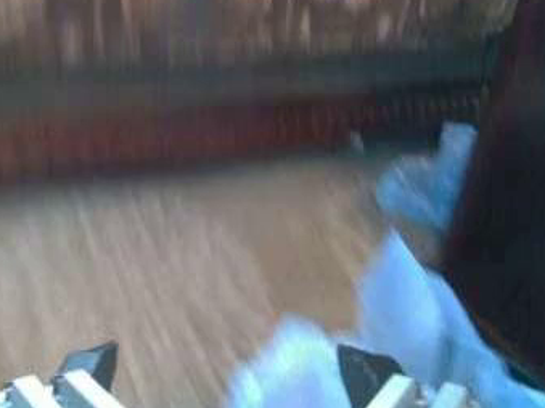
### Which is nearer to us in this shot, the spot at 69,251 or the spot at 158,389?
The spot at 158,389 sits closer.

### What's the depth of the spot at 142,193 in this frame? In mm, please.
The camera is 969 mm from the spot at 142,193.

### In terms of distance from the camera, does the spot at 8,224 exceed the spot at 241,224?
No

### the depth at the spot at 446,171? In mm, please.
Looks like 1179 mm.

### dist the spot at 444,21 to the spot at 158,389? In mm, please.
I'd say 805 mm.

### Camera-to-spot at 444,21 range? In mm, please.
Looks like 1115 mm.

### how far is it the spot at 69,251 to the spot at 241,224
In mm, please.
I get 324 mm.

